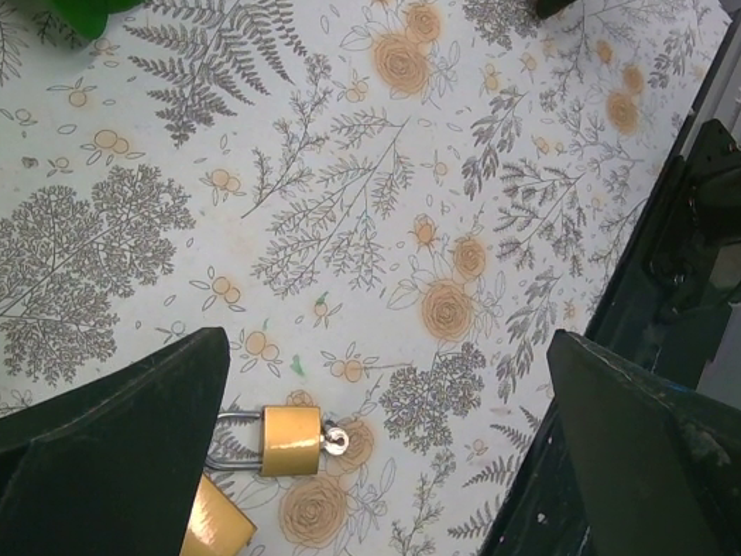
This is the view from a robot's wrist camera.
Q: Please report the distance between the fingertips and the brass padlock seen at column 294, row 439.
A: Around 0.169 m to the brass padlock seen at column 294, row 439.
